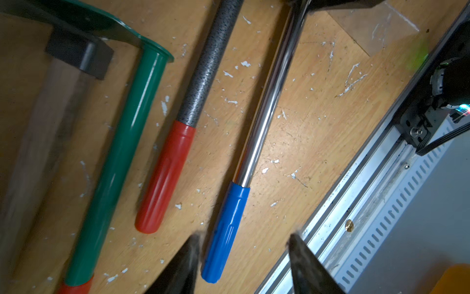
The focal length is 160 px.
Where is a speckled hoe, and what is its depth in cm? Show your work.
Pixel: (203, 76)
Endpoints: (179, 111), (199, 118)
Apparent span = sqrt((199 - 179)**2 + (118 - 111)**2) = 21 px
Physical span ~ 2.0 cm
Depth = focal length * physical span / apparent span = 160 * 2.0 / 21 = 15.2 cm
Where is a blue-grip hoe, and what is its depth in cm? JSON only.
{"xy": [264, 107], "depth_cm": 18.6}
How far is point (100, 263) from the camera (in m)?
0.182
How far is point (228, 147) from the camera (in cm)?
20.1
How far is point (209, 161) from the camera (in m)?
0.197
